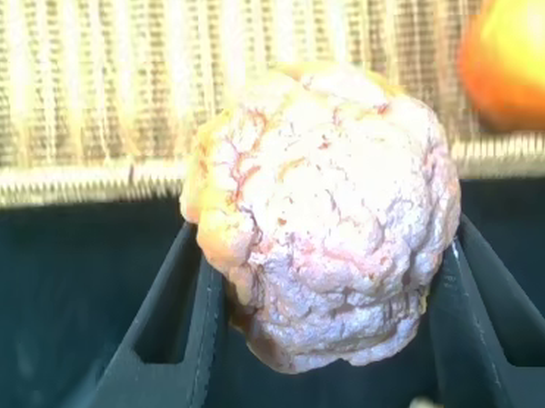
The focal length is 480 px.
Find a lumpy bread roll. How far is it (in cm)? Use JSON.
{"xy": [319, 194], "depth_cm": 7.7}
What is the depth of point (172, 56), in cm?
25.5
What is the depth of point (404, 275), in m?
0.09
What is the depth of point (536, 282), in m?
0.25
